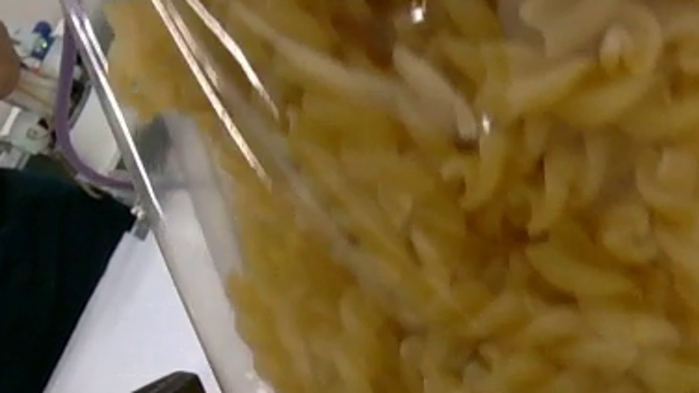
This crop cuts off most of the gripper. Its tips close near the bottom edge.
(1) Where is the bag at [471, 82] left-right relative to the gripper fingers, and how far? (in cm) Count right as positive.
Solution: +1
